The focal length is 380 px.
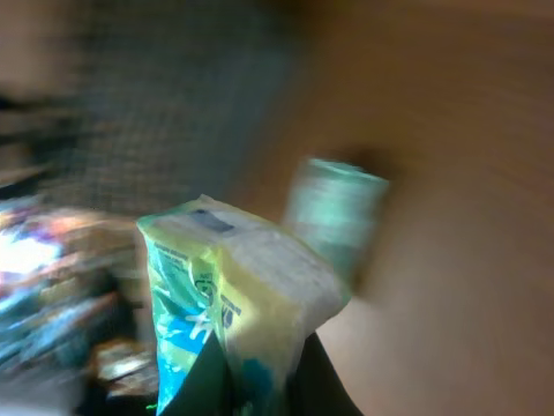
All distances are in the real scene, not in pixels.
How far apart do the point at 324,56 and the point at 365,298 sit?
33.9 cm

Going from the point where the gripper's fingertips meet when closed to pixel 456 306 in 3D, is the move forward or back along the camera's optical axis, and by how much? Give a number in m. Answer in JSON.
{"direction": "forward", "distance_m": 0.167}

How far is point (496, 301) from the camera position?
24.1 cm

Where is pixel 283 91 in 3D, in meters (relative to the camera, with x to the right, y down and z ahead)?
(0.008, -0.161, 0.519)

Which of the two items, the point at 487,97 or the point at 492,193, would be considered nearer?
the point at 492,193

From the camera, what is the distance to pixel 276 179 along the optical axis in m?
0.543

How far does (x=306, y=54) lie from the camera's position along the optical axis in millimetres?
502

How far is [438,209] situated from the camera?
0.296m

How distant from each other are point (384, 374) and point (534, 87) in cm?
23.2

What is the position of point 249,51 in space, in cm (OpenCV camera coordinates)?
(-3.5, -19.9, 47.2)

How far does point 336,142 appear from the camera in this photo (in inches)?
17.30

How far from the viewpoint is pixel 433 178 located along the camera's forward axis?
0.308m

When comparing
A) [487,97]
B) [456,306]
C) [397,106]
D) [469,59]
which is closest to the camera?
[456,306]

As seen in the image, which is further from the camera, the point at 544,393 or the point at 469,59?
the point at 469,59

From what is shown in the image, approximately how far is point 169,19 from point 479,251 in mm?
393

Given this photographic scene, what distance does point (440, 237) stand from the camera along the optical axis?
288mm

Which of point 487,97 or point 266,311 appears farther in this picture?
point 487,97

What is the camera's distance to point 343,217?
1.149 feet

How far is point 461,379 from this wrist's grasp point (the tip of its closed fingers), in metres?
0.209

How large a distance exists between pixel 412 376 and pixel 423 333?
0.032 metres

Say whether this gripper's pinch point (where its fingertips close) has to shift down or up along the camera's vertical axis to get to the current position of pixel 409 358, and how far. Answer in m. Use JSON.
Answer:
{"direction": "down", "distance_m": 0.077}

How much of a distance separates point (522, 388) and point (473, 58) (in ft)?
0.787

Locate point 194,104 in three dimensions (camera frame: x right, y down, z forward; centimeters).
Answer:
(-10.9, -13.6, 48.7)

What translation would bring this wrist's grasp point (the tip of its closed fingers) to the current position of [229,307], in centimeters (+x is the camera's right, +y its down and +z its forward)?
(-0.5, -1.3, -1.6)

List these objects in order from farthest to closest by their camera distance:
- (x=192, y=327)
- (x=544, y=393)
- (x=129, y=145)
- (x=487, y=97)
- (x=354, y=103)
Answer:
(x=129, y=145) > (x=354, y=103) > (x=487, y=97) > (x=544, y=393) > (x=192, y=327)

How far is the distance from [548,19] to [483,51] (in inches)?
1.76

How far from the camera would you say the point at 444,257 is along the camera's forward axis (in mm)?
280
